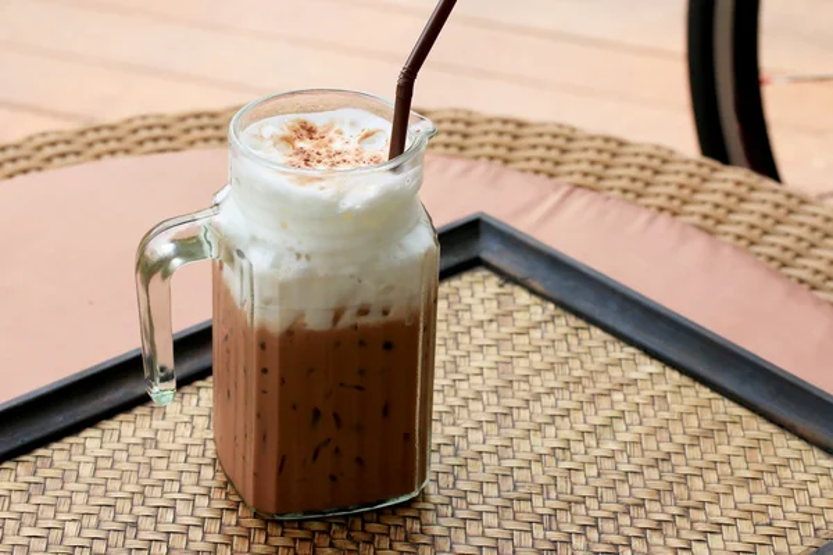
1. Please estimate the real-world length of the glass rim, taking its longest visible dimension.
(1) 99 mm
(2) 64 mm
2
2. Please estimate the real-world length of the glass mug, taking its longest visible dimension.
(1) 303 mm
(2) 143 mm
2
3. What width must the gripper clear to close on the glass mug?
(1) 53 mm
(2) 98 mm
2
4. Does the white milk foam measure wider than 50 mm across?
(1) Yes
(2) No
1
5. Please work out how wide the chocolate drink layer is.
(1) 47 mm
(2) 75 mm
2
